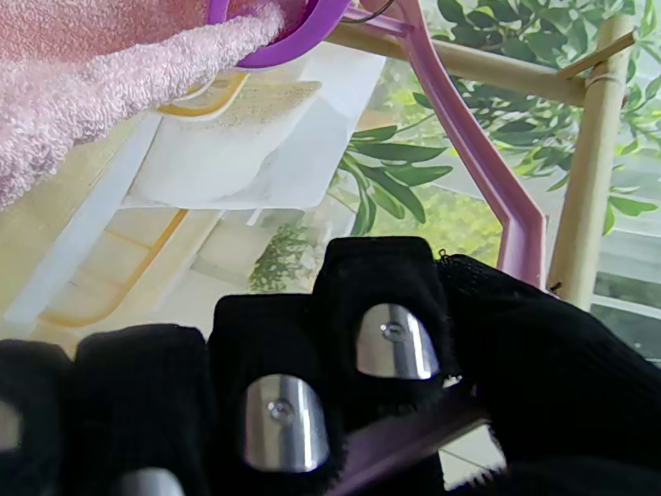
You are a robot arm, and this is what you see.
1. Tell me: the spot at pixel (441,146) or the spot at pixel (191,369), which is nearer the camera?
A) the spot at pixel (441,146) B) the spot at pixel (191,369)
B) the spot at pixel (191,369)
2. Determine the distance from the spot at pixel (167,366) to the spot at pixel (191,369).
0.4 centimeters
3. Please report the distance between the lens and the spot at pixel (412,212).
A) 20.3 centimeters B) 47.7 centimeters C) 31.1 centimeters D) 13.3 centimeters
B) 47.7 centimeters
4. Answer this for the image: the spot at pixel (167,366) closer to the camera than the spot at pixel (204,234)?
A) Yes B) No
A) Yes
5. Guess how far the spot at pixel (290,118) is from the lens.
A) 54.8 centimeters B) 89.7 centimeters
A) 54.8 centimeters
6. Give the depth of the spot at pixel (99,218) relative to the camera.
A) 87.7 centimeters B) 165.0 centimeters C) 46.6 centimeters D) 310.4 centimeters
C) 46.6 centimeters
